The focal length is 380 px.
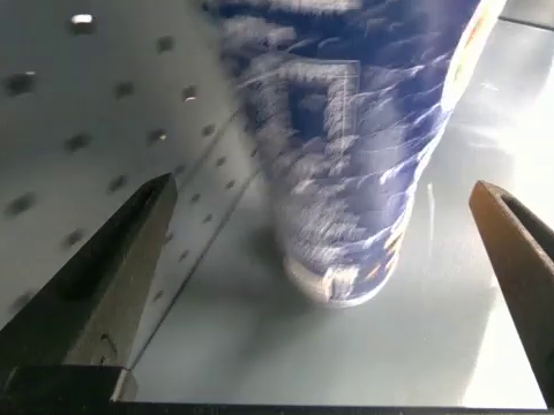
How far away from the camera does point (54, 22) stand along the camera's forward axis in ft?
0.33

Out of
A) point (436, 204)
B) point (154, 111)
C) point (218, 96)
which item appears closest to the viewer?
point (154, 111)

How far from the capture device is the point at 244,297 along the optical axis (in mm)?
207

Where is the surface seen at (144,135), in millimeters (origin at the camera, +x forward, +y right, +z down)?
(144, -49, -27)

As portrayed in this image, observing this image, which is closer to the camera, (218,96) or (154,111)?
(154,111)

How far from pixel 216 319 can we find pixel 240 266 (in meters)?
0.03

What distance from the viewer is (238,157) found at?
0.707 feet

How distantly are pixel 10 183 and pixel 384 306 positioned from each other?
0.17 metres

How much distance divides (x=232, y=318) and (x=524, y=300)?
0.474 ft

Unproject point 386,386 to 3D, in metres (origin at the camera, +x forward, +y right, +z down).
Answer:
(0.177, 0.053, 0.086)

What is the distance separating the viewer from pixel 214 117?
180 mm

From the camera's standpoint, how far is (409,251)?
21.1cm

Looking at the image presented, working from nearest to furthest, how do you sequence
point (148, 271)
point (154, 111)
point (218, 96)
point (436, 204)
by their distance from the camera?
point (148, 271)
point (154, 111)
point (218, 96)
point (436, 204)

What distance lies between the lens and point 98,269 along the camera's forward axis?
88 mm

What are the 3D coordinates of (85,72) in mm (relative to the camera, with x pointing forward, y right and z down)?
(112, -56, -40)

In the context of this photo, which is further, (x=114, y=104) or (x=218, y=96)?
(x=218, y=96)

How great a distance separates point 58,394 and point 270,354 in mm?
142

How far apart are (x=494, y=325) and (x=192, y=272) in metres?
0.16

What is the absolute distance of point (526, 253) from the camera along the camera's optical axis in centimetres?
9.1

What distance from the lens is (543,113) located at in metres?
0.25

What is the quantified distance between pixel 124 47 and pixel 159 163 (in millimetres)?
48

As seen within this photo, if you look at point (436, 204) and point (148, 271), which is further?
point (436, 204)

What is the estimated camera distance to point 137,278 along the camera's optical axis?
0.10 metres
